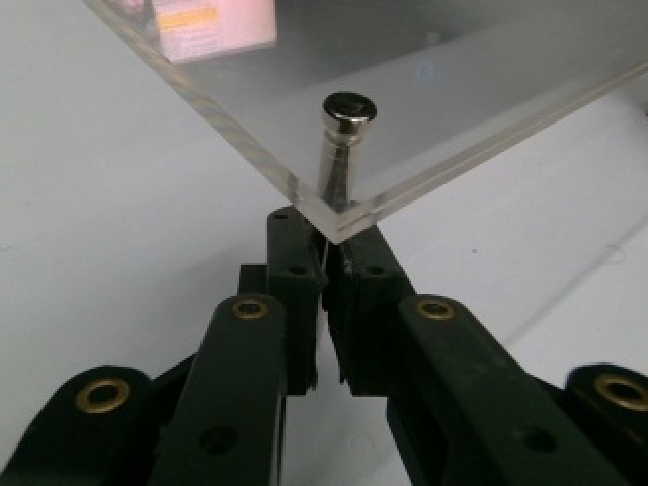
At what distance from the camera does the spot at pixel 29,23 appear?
From the lens, the spot at pixel 29,23 is about 15.5 centimetres away.
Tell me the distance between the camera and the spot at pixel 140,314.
Measured from the camera, the spot at pixel 140,314 is 10.8 centimetres away.
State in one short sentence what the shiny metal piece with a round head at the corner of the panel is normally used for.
It is normally used to fasten or support a panel.
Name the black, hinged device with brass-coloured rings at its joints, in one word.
Gripper
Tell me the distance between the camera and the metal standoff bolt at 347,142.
The metal standoff bolt at 347,142 appears at a camera distance of 8.8 centimetres.
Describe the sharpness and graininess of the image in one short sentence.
The image is somewhat soft and grainy, but the main objects are still clear.
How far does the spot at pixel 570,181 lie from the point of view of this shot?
Looking through the camera, the spot at pixel 570,181 is about 18.7 centimetres away.
